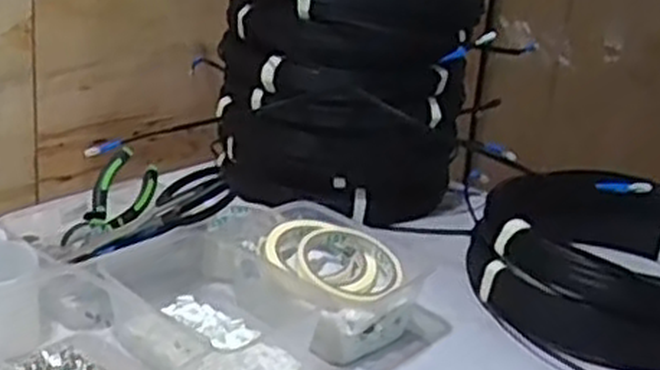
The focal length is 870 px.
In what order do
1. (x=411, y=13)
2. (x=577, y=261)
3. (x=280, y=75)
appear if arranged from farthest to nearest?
(x=411, y=13), (x=280, y=75), (x=577, y=261)

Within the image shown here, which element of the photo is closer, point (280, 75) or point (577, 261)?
point (577, 261)

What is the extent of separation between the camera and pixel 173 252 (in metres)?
0.804

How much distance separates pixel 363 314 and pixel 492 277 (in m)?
0.156

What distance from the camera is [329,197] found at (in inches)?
37.69

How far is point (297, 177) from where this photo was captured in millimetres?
940

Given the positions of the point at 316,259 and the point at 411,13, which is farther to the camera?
the point at 411,13

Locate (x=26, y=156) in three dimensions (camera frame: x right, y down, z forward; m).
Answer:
(-0.377, -0.036, 1.061)

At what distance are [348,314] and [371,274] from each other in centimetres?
7.9

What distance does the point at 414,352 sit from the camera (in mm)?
747

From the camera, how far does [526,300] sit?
2.576ft

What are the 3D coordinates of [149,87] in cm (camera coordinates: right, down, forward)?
(-24.5, -13.3, 116.9)

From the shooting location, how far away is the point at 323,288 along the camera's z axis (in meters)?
0.704

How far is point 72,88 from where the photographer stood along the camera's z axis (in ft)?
3.565

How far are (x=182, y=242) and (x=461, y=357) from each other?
26.2cm

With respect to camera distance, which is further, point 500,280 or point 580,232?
point 580,232

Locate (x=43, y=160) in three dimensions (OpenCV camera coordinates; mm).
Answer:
(-362, -31, 1082)

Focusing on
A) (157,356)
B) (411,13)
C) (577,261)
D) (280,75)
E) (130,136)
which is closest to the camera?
(157,356)

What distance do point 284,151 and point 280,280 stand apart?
0.242 metres

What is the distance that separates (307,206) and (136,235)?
16.9cm

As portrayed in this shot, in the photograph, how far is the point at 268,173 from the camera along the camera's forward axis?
970 mm

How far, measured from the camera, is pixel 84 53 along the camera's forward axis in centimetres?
108.0

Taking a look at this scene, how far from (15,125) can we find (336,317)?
54.8cm
